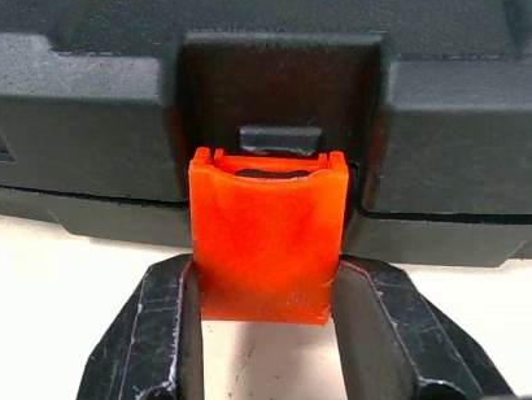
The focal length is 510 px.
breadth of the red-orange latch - 0.028 m
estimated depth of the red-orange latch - 0.092 m
